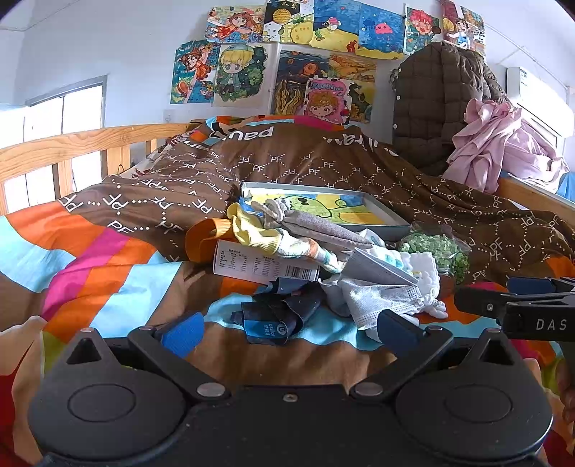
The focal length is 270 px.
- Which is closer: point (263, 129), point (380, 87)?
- Point (263, 129).
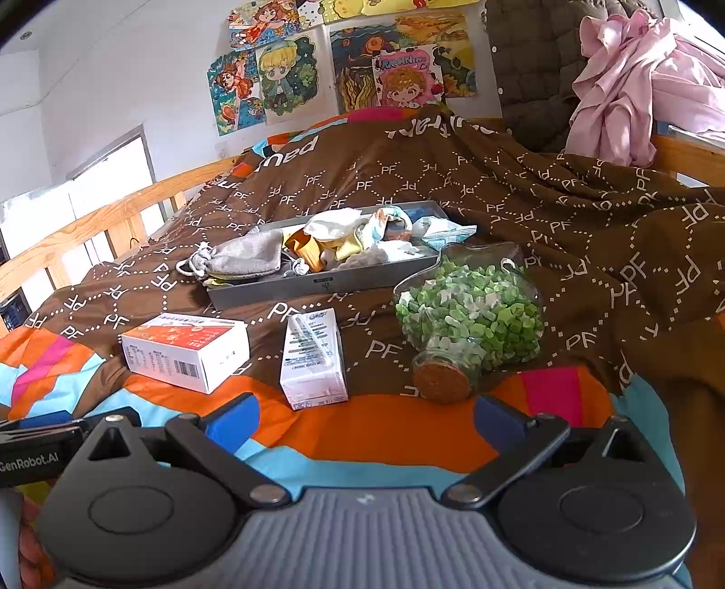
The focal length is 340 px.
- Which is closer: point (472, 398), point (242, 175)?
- Point (472, 398).
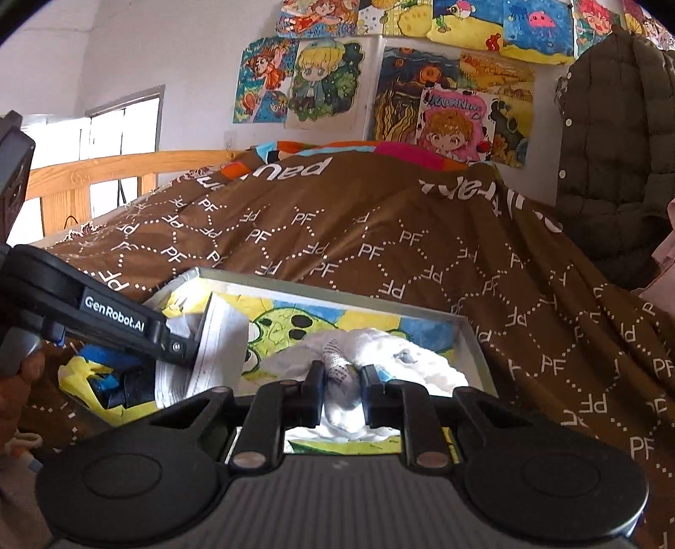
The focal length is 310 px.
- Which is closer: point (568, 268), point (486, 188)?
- Point (568, 268).
